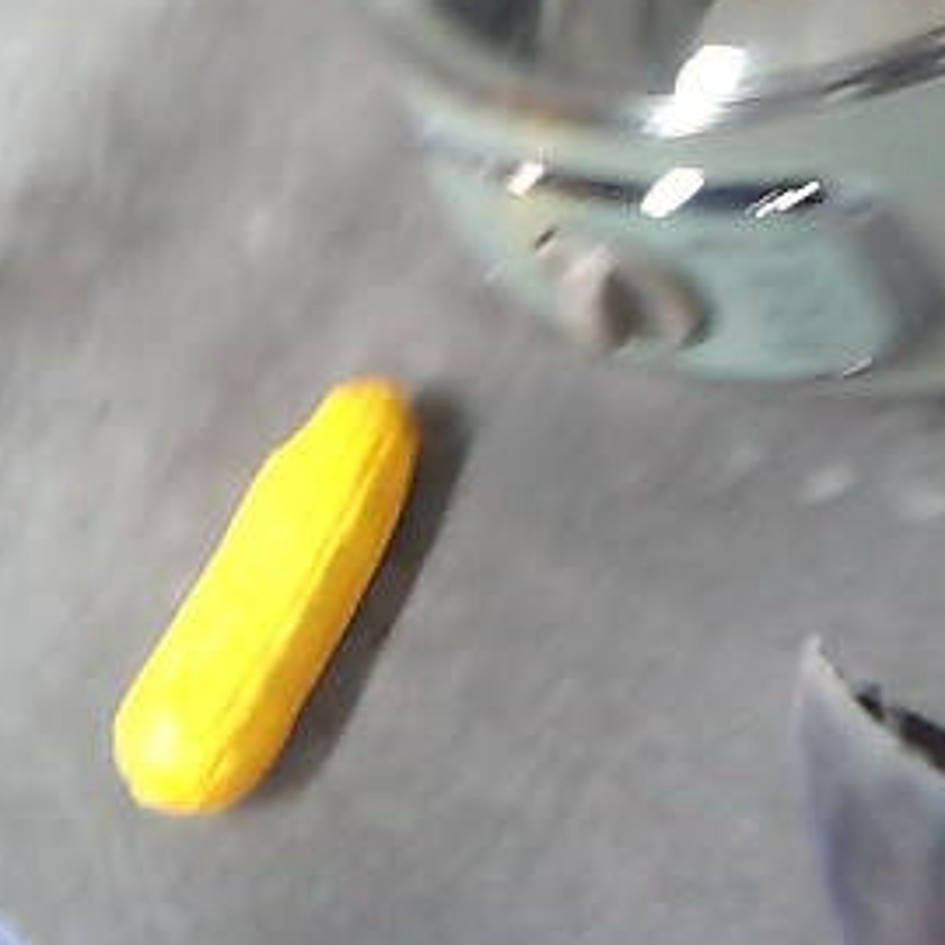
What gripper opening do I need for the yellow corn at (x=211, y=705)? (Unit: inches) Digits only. 1.6
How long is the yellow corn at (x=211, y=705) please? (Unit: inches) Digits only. 5.3
